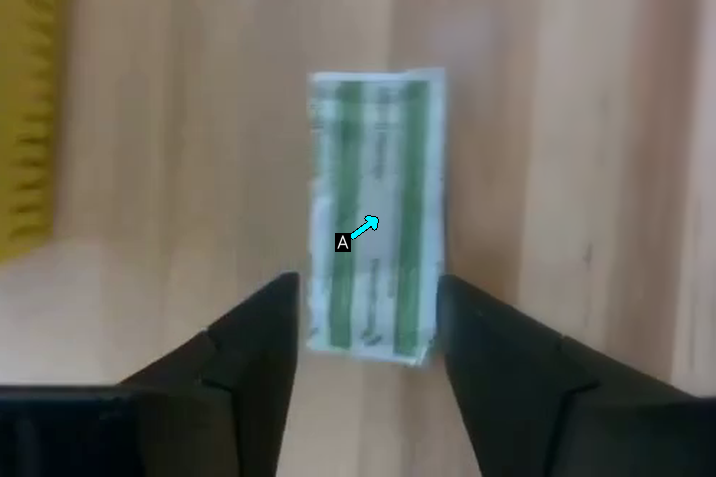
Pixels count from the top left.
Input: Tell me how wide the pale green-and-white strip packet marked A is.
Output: 4.1 centimeters
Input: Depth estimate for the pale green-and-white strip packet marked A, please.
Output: 14.1 centimeters
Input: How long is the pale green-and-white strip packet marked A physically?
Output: 8.7 centimeters
